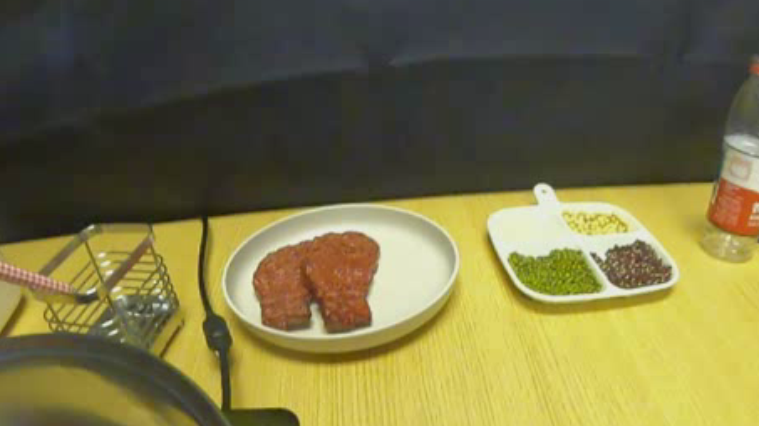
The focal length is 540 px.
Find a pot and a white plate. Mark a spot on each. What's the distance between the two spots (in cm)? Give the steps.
Pot: at (54, 401), depth ~ 25.1 cm
White plate: at (419, 259), depth ~ 49.5 cm
Difference in the image plane ~ 24.3 cm
Depth difference = 49.5 - 25.1 = 24.4 cm
Straight-line distance = sqrt(difference in the image plane**2 + depth difference**2) = sqrt(24.3**2 + 24.4**2) = 34.4 cm
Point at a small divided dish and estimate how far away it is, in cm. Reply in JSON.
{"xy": [531, 228], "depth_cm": 50.6}
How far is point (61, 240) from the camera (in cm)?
61.6
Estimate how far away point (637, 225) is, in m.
0.489
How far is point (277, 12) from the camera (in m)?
0.471
